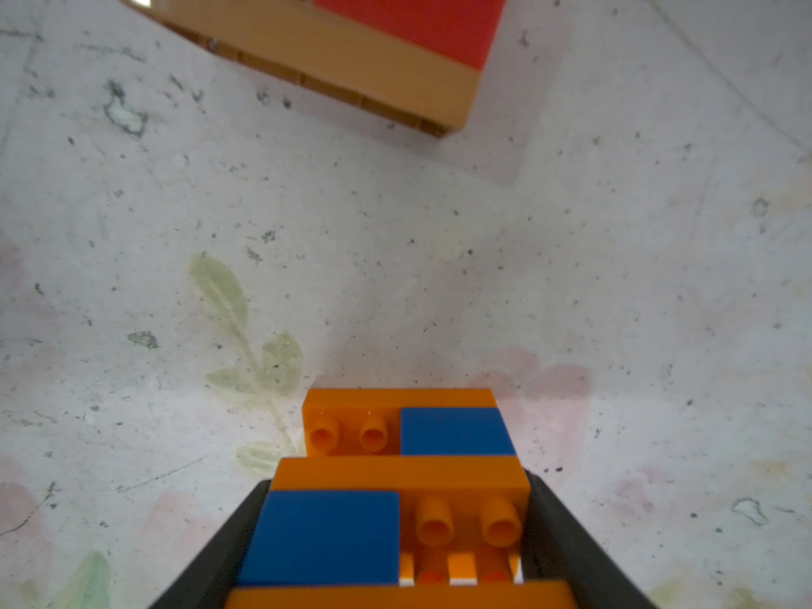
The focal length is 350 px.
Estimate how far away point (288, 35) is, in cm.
6.0
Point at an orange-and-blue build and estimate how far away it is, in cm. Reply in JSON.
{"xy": [390, 515], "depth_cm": 7.6}
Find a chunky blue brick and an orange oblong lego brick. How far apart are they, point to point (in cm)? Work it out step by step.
Chunky blue brick: pixel (325, 536), depth: about 7.2 cm
Orange oblong lego brick: pixel (540, 596), depth: about 6.0 cm
Offset in the image plane: about 4.0 cm
Depth offset = 7.2 - 6.0 = 1.2 cm
Distance = sqrt(offset in the image plane^2 + depth offset^2) = sqrt(4.0^2 + 1.2^2) = 4.2 cm
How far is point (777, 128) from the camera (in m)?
0.09
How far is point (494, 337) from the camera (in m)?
0.11
